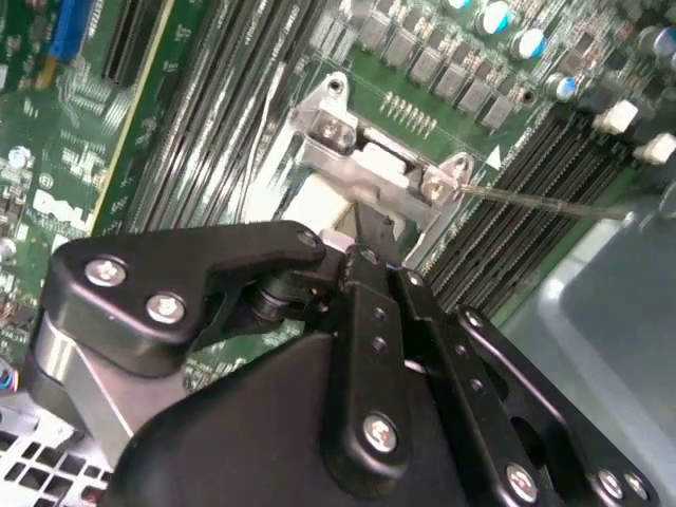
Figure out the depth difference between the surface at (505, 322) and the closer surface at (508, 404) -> ~0.09 m
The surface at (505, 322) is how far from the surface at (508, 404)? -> ~0.10 m
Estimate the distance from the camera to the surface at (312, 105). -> ~0.15 m
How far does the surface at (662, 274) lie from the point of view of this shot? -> ~0.14 m
